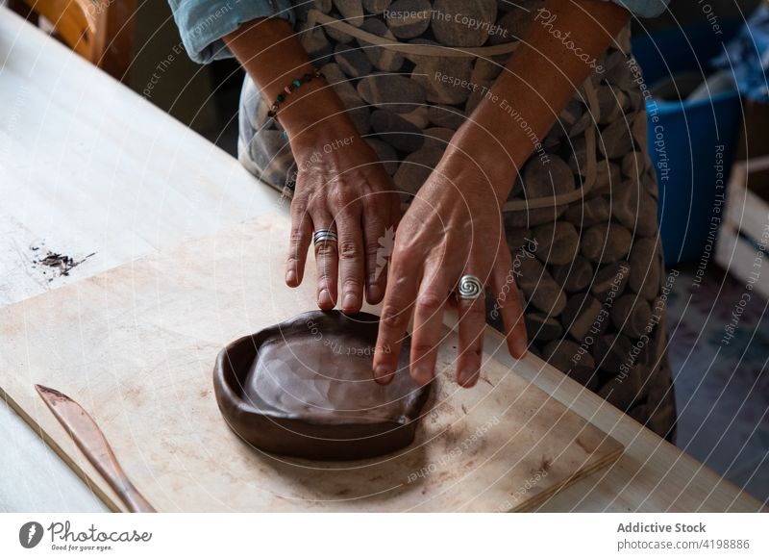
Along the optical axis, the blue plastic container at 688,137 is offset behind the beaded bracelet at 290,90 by 76.9 centimeters.
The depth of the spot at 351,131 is 108.2 centimeters.
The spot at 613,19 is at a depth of 99.9 centimeters.
